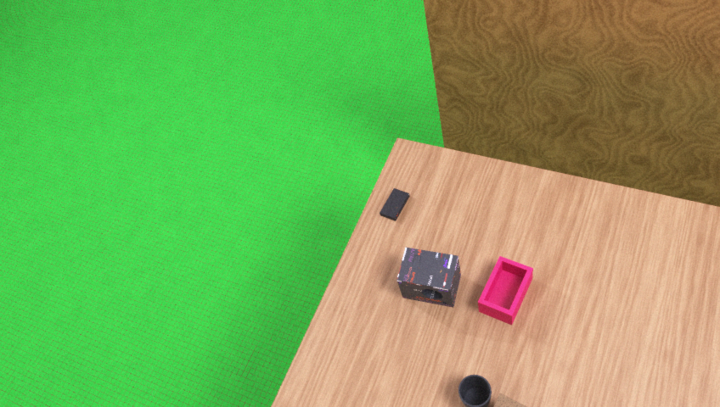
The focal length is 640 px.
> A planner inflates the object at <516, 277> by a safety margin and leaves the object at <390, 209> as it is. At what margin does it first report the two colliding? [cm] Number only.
20.6
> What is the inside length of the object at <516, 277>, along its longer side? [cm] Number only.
7.5
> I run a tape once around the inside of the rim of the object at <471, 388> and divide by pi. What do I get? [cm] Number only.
4.3
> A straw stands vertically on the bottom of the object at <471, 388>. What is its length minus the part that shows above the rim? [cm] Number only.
4.4
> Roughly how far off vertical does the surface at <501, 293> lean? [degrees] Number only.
90
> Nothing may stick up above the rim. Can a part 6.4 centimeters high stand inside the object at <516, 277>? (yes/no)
No.
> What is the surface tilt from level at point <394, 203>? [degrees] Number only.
0
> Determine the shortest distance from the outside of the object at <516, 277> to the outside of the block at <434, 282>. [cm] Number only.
4.2
